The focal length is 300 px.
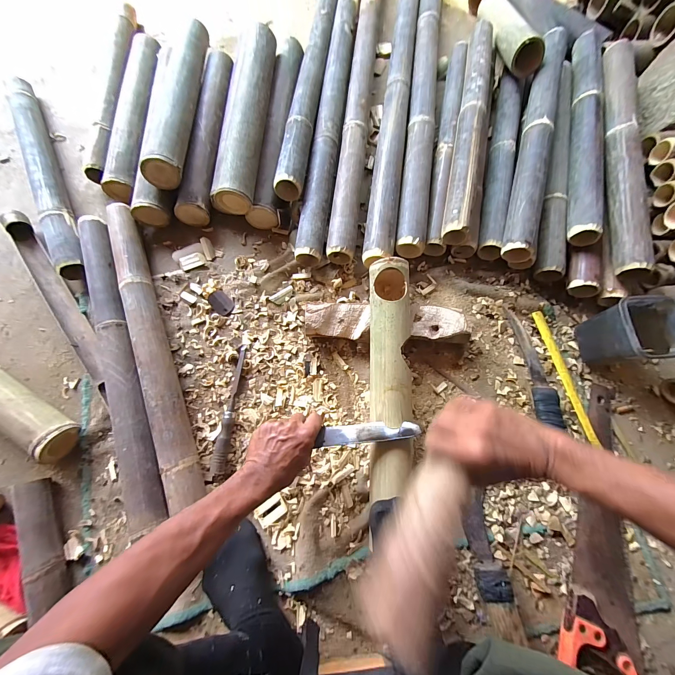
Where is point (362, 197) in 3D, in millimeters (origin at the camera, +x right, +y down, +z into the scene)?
(61, -347, 733)

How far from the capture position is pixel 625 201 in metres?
0.61

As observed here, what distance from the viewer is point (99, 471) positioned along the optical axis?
0.55m

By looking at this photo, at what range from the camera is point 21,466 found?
55.2 cm

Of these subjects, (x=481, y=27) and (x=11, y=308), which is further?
(x=481, y=27)

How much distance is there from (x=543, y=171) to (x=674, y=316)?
1.182ft

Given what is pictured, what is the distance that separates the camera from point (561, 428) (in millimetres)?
541

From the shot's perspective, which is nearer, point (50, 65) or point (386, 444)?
point (386, 444)

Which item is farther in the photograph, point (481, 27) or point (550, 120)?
point (481, 27)

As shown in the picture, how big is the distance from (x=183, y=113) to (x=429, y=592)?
3.050ft

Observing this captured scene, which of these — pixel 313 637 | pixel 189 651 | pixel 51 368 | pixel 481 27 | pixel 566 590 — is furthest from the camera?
pixel 481 27

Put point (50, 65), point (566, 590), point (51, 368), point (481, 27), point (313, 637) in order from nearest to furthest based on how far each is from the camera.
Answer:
point (313, 637)
point (566, 590)
point (51, 368)
point (481, 27)
point (50, 65)

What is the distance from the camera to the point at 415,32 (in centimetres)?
83.0

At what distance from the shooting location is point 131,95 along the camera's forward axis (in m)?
0.73

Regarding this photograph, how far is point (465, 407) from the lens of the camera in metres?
0.38

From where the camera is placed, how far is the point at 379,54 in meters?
0.87

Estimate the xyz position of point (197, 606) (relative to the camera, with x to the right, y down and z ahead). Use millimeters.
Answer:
(-230, 444, 490)

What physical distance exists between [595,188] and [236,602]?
1.00 meters

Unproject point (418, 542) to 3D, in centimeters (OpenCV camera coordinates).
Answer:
(7.9, 19.9, 28.8)

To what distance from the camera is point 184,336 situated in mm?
626

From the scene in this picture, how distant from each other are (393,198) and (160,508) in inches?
28.61

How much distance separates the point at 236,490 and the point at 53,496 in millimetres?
399

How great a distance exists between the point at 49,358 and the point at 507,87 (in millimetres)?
1256
